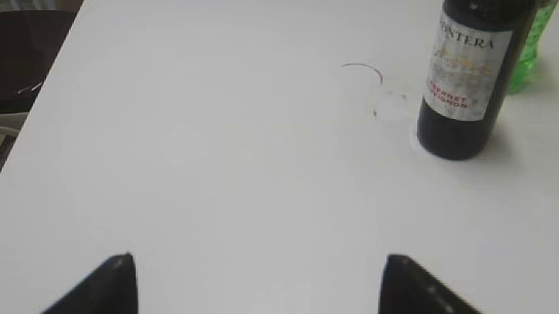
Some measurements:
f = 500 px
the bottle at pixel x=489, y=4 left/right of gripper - right
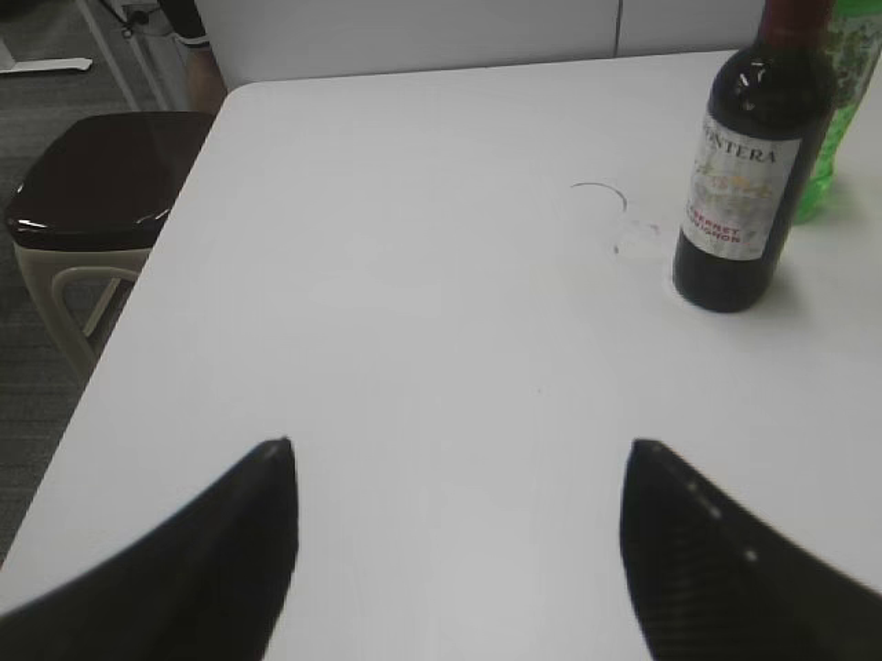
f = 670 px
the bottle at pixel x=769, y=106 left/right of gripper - right
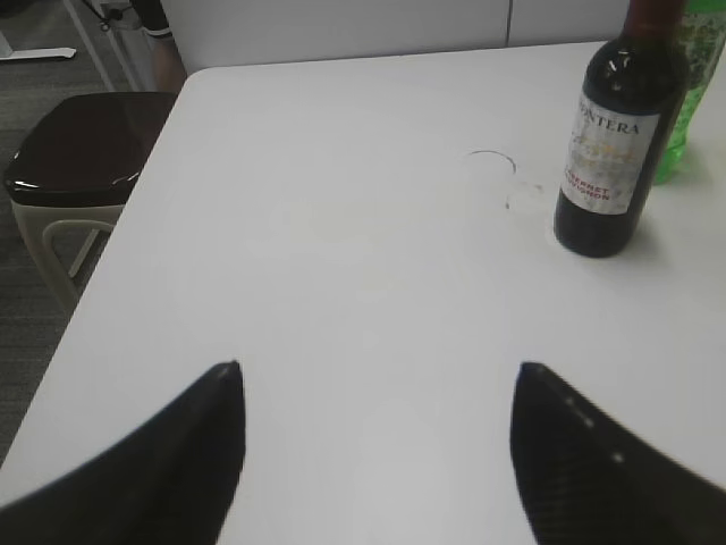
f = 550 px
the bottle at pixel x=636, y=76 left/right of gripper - right
